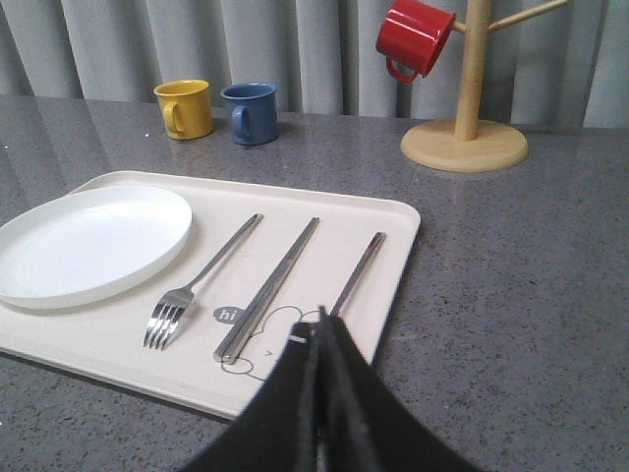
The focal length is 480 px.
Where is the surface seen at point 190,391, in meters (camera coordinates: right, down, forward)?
(-0.076, 0.105, 0.305)

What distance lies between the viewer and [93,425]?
0.951ft

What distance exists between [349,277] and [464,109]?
304mm

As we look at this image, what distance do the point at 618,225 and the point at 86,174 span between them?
22.80 inches

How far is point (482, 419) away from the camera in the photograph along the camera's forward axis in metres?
0.277

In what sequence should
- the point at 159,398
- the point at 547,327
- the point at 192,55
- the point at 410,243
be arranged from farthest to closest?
the point at 192,55, the point at 410,243, the point at 547,327, the point at 159,398

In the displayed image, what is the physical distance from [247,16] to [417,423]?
0.761 metres

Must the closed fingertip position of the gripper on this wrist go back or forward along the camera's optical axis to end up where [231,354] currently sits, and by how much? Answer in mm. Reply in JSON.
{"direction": "forward", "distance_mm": 205}

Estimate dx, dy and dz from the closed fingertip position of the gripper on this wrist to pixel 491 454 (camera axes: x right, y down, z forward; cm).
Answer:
(9.2, 9.0, 14.2)

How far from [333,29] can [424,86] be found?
0.508 feet

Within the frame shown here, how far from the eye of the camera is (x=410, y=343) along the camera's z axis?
32.9cm

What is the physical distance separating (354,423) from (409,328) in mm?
279

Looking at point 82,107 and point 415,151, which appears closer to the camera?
point 415,151

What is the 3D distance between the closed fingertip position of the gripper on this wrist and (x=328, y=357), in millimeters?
25

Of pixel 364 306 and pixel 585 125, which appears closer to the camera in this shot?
pixel 364 306

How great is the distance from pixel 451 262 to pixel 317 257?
0.368 feet

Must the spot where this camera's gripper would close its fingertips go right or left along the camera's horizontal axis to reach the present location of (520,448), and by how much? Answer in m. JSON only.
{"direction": "right", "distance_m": 0.108}

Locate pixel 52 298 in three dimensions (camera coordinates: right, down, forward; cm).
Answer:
(-19.4, 5.5, 36.5)

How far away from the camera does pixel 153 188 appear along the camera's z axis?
1.681 ft

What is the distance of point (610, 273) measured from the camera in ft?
1.241

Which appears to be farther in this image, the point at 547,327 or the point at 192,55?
the point at 192,55

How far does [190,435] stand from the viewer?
0.280 meters

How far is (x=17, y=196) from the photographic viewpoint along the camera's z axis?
0.561 m

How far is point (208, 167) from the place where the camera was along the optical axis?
59.8 centimetres

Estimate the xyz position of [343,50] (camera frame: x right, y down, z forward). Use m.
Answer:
(0.048, -0.260, 0.725)

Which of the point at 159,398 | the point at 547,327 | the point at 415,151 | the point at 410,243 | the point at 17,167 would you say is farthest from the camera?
the point at 17,167

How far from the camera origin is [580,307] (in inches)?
13.75
